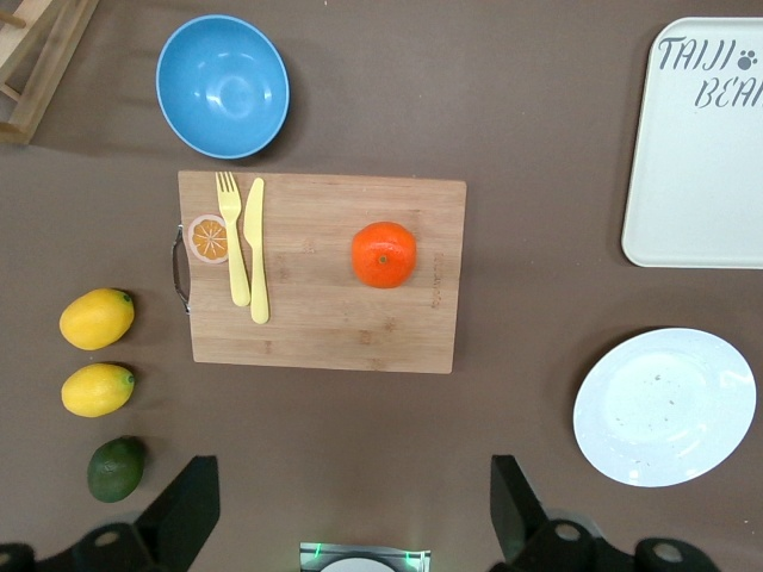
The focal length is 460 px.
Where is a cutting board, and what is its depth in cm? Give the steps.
Location: (332, 322)
Opposite edges: (189, 265), (458, 277)
Size in pixels = √((458 - 189)² + (277 - 265)²) = 269 px
Real size ≈ 32.1 cm
Depth = focal length · real size / size in pixels = 460 · 32.1 / 269 = 54.9 cm
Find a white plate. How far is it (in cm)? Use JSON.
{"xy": [665, 404], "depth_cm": 59.9}
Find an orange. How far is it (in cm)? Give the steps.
Location: (383, 247)
Opposite edges: (383, 222), (383, 287)
Size in pixels = 287 - 222 = 65 px
Real size ≈ 7.0 cm
Depth = focal length · real size / size in pixels = 460 · 7.0 / 65 = 49.5 cm
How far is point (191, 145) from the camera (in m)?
0.479
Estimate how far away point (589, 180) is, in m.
0.528
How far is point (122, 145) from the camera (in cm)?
52.5
